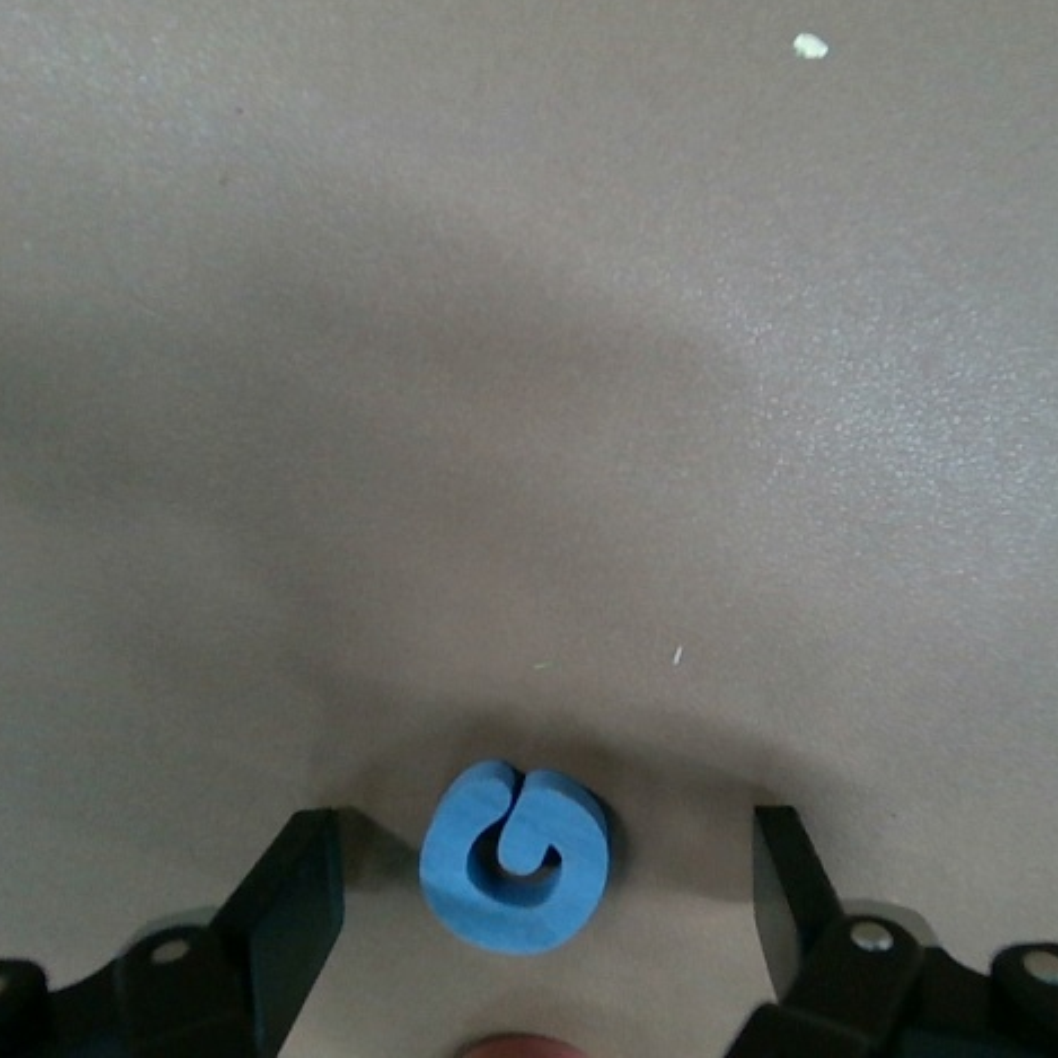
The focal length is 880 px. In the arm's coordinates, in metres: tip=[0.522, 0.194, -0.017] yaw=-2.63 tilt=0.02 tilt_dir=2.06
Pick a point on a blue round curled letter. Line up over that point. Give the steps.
Blue round curled letter: at (513, 858)
Spot straight below the gripper: (545, 837)
Gap right in the image ≈ -0.004 m
Gap up in the image ≈ 0.007 m, after correcting for the viewing angle (in raw pixels, the point is below the landing spot)
Image right, in the arm's axes = (cos(yaw), sin(yaw)) = (cos(-2.63), sin(-2.63)) = (-0.872, -0.490)
Image up, in the arm's axes = (-sin(yaw), cos(yaw)) = (0.490, -0.872)
Move = gap right × image right + gap up × image up = -0.004 × (-0.872, -0.490) + 0.007 × (0.490, -0.872) = (0.007, -0.004) m
New position = tip + move = (0.522, 0.194) + (0.007, -0.004) = (0.529, 0.190) m
Distance to move = √(0.007² + (-0.004)²) = 0.008 m
Lined up before moving (within 0.02 m)? 0.008 < 0.02, so yes
